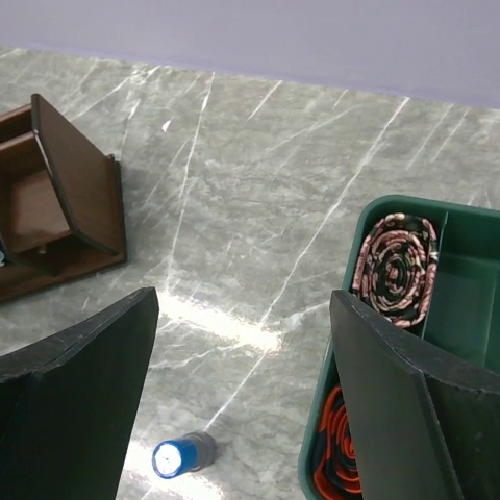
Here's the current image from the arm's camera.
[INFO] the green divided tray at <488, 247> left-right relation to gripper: right
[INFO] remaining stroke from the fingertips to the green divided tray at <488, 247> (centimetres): 14.4
